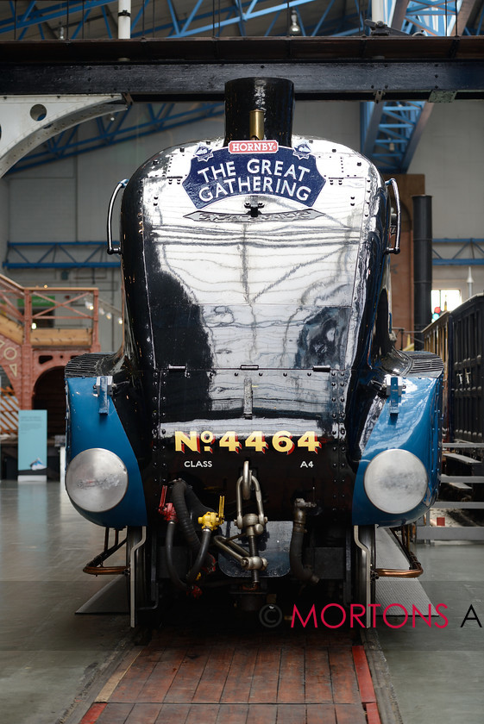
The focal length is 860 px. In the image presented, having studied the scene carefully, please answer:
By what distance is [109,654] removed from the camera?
5543 millimetres

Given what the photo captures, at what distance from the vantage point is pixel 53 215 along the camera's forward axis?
119ft

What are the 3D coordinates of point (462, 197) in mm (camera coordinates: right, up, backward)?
(8598, 6423, -33688)

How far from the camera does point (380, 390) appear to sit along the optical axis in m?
5.43

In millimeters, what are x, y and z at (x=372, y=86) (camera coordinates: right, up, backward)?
(1513, 3200, -10008)

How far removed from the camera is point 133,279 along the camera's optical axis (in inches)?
227

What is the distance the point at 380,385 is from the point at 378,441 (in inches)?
17.0

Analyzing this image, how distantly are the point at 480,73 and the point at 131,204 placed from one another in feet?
18.9

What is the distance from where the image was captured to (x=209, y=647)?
566 cm

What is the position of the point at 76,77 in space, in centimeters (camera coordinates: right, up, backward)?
(-195, 336, -1016)

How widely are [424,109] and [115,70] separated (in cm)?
1686

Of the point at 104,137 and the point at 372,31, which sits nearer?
the point at 372,31

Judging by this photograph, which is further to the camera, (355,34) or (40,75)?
(355,34)

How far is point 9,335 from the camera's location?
20734mm

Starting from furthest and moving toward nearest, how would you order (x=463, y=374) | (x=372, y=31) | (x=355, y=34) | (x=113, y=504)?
(x=355, y=34)
(x=463, y=374)
(x=372, y=31)
(x=113, y=504)

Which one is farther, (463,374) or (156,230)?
(463,374)

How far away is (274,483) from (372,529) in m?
0.75

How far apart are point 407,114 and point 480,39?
18.0 metres

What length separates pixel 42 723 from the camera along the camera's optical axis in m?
4.30

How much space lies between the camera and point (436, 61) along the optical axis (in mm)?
9992

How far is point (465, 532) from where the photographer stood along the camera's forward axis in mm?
9930

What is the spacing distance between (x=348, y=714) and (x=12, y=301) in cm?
3331

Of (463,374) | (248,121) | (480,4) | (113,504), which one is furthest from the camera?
(480,4)
